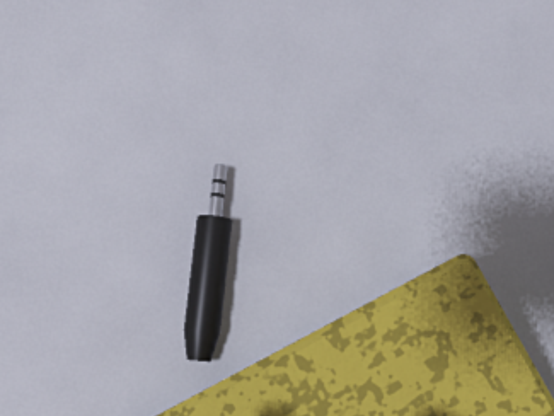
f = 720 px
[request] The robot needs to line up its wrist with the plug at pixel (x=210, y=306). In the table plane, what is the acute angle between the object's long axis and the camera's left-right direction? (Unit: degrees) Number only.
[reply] 84
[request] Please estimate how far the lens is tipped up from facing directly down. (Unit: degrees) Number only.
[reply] 12
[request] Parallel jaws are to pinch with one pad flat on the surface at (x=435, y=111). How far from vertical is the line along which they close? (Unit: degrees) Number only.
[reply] 0
